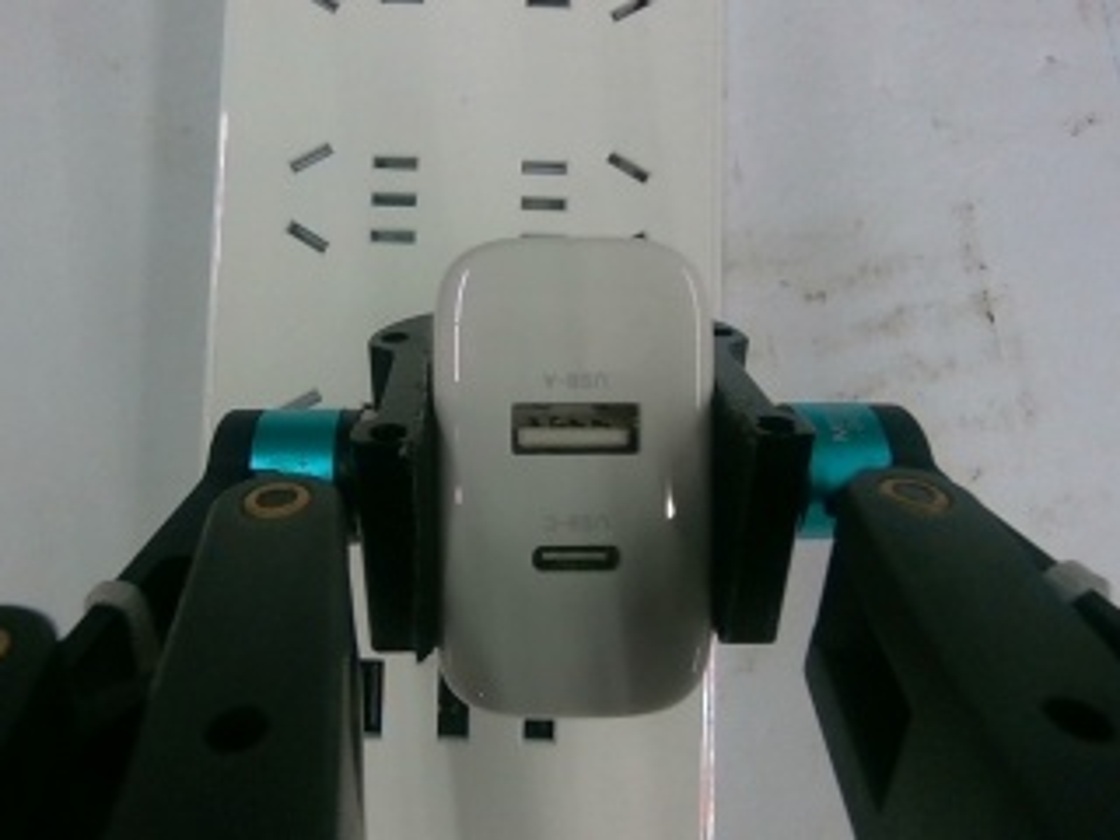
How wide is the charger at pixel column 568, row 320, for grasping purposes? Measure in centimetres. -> approximately 3.3 centimetres
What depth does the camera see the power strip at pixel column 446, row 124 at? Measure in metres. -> approximately 0.129 metres
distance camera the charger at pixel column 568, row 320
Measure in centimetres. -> approximately 9.2 centimetres
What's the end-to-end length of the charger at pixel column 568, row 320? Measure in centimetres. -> approximately 5.8 centimetres
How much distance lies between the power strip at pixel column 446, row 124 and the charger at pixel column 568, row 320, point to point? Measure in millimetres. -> approximately 55 millimetres
